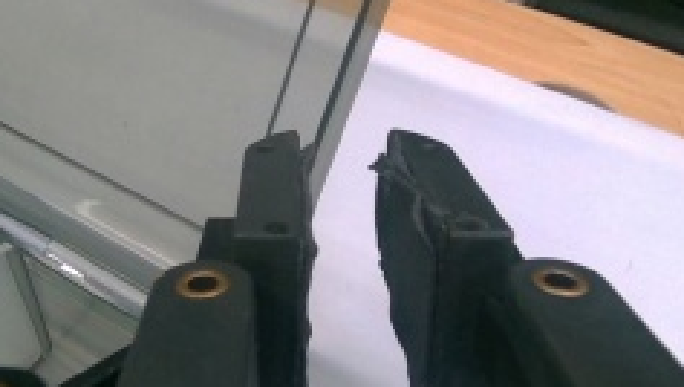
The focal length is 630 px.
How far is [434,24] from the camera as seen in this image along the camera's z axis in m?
0.316

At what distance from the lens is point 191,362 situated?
2.23 inches

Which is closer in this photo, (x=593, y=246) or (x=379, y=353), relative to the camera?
(x=379, y=353)

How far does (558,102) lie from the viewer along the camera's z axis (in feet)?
0.818

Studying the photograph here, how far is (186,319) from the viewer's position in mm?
62

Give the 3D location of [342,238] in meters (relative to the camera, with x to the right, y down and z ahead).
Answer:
(0.000, 0.013, 0.189)

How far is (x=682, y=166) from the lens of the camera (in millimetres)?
232

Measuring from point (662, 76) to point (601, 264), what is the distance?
0.507 feet

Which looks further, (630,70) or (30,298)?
(630,70)

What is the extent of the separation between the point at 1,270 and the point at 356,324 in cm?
8.9

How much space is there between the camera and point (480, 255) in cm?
7.6

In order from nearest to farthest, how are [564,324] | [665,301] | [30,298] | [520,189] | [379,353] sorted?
1. [564,324]
2. [30,298]
3. [379,353]
4. [665,301]
5. [520,189]

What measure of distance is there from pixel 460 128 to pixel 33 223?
15.3 cm

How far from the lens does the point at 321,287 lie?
17.6 cm

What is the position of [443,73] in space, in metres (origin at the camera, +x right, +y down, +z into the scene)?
(0.040, -0.048, 0.253)

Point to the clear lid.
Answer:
(36, 44)

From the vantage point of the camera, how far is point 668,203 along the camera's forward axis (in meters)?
0.218

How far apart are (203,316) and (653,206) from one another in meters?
0.192
